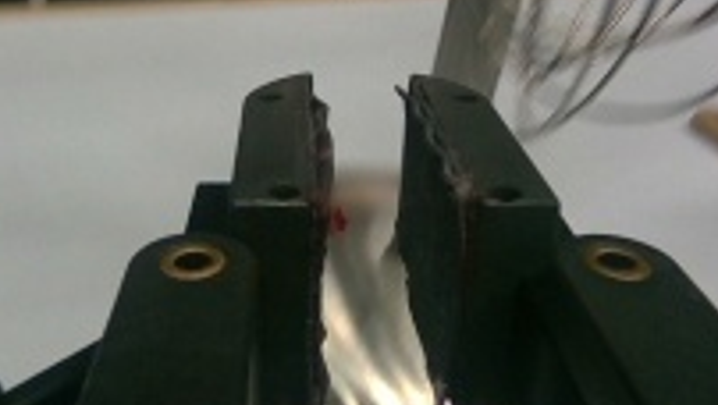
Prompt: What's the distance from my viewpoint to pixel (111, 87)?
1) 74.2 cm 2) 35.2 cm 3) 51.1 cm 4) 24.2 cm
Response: 2) 35.2 cm

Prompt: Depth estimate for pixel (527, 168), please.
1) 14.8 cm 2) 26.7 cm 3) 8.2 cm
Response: 3) 8.2 cm

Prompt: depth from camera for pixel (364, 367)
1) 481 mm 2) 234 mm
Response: 2) 234 mm

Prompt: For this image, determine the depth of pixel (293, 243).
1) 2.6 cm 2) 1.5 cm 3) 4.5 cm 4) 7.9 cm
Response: 4) 7.9 cm

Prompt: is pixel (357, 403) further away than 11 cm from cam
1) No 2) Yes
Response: 2) Yes

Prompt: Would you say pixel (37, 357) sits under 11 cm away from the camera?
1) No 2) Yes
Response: 1) No

